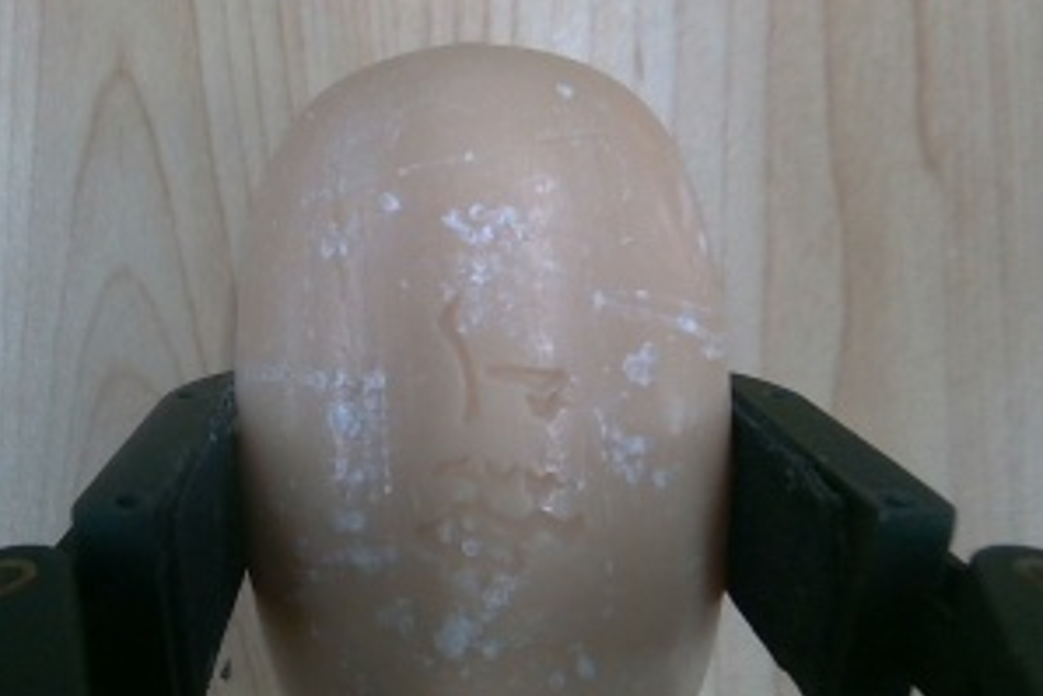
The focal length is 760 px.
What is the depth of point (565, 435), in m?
0.072
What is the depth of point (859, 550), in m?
0.067
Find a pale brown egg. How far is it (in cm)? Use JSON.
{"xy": [484, 386], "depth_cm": 7.1}
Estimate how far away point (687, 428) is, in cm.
7.8
